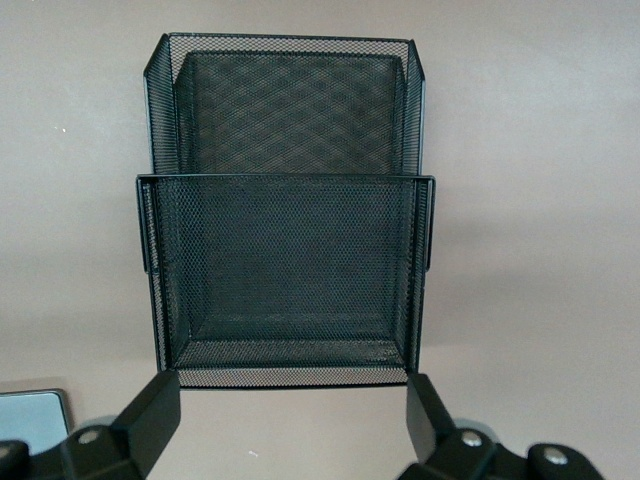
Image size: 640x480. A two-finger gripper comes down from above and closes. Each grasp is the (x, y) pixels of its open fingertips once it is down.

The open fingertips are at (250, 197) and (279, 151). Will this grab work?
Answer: No

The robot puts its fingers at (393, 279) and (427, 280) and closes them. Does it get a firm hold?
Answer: Yes

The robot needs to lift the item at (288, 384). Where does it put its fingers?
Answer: [[267, 201], [271, 148]]

